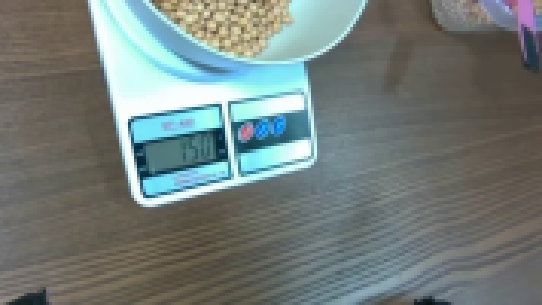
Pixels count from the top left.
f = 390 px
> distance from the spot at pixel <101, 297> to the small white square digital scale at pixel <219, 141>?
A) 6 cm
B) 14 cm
B
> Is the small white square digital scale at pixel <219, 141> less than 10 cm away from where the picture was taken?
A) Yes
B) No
B
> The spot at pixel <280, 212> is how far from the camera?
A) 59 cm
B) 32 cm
B
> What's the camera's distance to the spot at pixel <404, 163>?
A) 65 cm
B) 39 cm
B
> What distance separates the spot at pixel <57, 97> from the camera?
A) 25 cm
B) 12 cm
A
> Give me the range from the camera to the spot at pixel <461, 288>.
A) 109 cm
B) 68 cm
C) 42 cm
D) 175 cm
C
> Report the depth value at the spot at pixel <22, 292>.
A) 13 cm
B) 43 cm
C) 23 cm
C
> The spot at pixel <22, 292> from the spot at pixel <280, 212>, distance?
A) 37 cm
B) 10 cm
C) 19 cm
C
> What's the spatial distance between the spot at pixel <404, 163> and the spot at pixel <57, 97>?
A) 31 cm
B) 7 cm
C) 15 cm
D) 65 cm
A
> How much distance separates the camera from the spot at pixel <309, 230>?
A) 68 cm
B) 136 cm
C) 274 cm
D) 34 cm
D
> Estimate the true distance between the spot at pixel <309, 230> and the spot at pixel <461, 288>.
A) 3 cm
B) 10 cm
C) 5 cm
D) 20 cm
D
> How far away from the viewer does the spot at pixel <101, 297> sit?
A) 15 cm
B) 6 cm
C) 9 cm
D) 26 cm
D
